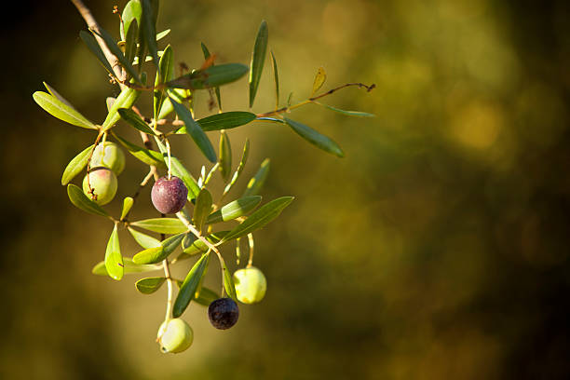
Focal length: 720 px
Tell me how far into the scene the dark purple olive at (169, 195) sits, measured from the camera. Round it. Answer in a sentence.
The camera is 35 cm from the dark purple olive at (169, 195).
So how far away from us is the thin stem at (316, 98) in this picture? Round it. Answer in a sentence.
The thin stem at (316, 98) sits about 38 cm away.
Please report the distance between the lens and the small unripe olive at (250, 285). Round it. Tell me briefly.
Close to 41 cm.
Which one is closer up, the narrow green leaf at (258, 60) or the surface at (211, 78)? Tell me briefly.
Closer: the surface at (211, 78)
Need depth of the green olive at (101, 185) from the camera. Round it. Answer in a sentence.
The camera is 37 cm from the green olive at (101, 185).
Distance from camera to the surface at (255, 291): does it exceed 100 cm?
No.
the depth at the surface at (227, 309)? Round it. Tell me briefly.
Estimated at 37 cm.
